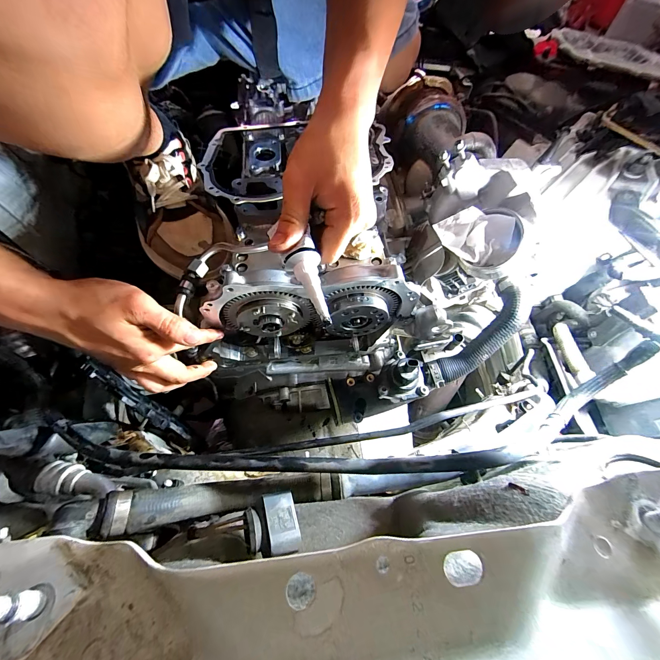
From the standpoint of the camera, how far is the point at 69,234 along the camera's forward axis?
0.469m

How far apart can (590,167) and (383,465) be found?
51.7 cm

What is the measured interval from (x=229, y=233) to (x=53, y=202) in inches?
12.32

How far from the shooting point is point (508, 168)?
0.345m

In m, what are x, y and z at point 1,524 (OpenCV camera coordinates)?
(-0.297, 0.175, 0.260)

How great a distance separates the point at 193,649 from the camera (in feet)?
0.325

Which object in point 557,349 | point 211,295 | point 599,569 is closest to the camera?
point 599,569

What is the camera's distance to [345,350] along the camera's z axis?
1.463 feet

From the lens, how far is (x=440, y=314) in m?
0.318

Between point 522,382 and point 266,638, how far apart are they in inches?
20.91

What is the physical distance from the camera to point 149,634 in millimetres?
102

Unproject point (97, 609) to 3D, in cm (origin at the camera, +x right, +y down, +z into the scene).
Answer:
(-8.5, 10.2, 10.5)

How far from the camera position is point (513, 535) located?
0.365 feet

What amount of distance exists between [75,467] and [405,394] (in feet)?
1.131

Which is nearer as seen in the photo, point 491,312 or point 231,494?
point 231,494

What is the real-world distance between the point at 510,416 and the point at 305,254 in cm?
44.1

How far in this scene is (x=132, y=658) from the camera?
0.098 meters

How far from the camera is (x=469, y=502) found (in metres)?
0.176

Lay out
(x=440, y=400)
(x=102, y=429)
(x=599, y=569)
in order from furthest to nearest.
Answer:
(x=440, y=400) → (x=102, y=429) → (x=599, y=569)

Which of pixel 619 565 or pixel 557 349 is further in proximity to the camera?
pixel 557 349

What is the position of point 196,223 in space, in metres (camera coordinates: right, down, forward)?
(-0.169, -0.134, 0.363)

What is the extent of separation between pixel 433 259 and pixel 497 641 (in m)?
0.358

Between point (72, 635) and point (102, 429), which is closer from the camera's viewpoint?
point (72, 635)
